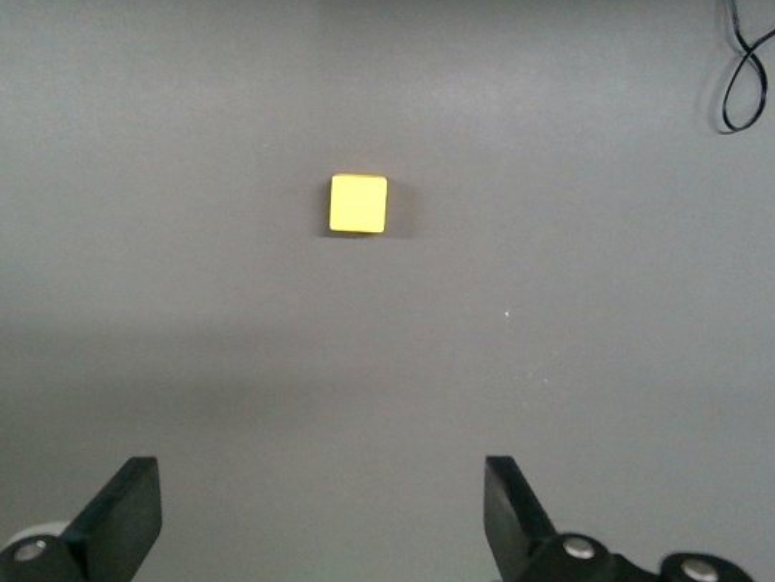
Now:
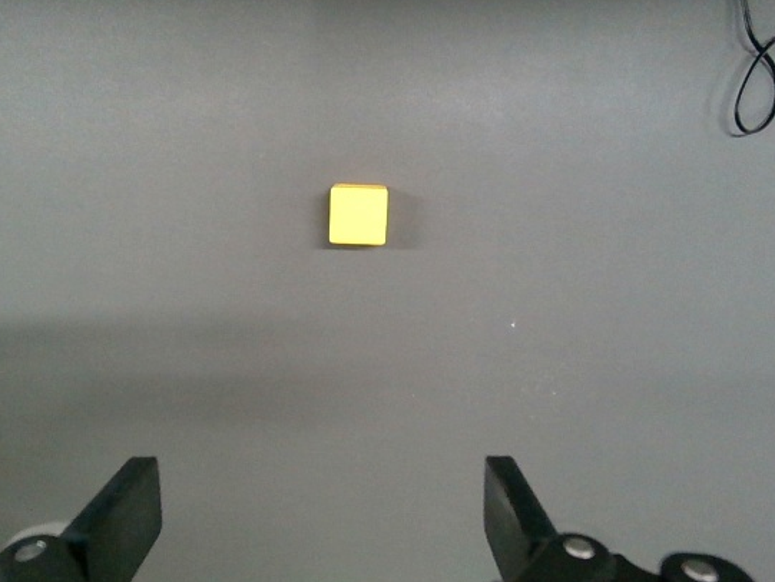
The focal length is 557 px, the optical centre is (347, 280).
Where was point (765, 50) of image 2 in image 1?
[752, 51]
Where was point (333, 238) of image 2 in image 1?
[333, 225]
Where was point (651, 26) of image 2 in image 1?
[643, 26]
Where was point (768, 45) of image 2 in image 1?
[755, 45]
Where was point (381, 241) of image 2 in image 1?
[380, 229]
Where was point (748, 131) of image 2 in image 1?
[736, 128]
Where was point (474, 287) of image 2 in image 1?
[470, 276]
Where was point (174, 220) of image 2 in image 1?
[179, 207]
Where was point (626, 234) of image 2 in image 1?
[618, 226]
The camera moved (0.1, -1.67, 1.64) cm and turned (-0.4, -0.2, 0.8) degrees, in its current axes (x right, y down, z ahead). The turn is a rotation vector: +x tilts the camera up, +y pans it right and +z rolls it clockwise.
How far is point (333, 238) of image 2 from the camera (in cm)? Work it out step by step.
Same point in image 1: (333, 225)
Lens distortion: small
Corrected for the turn = (333, 225) rotated by (0.4, 0.2, -0.8) degrees = (334, 221)
Disparity in y = 221 − 238 = -17 px
Pixels from centre = 221 − 280 = -59 px
Depth = (focal length × move down − pixels from centre × move ahead) / disparity = (557 × (-1.67) − (-59) × 1.64) / (-17) = (-930.19 − (-96.76)) / (-17) = -833.43 / (-17) = 49.0 cm
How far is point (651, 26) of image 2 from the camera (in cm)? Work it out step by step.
Same point in image 1: (643, 26)
Lens distortion: small
Corrected for the turn = (643, 26) rotated by (0.4, 0.2, -0.8) degrees = (643, 17)
Disparity in y = 17 − 26 = -9 px, too small to triangulate
Depth ≈ 49.8 cm
